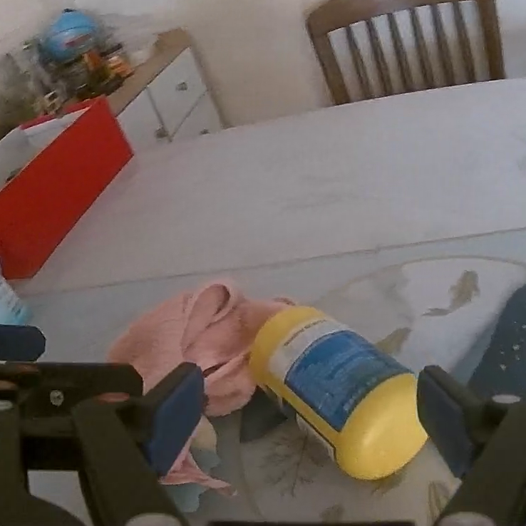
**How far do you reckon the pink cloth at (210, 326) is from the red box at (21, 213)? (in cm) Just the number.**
40

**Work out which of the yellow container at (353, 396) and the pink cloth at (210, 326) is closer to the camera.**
yellow container

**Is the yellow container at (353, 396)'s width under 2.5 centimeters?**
No.

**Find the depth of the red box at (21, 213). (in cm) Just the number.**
56

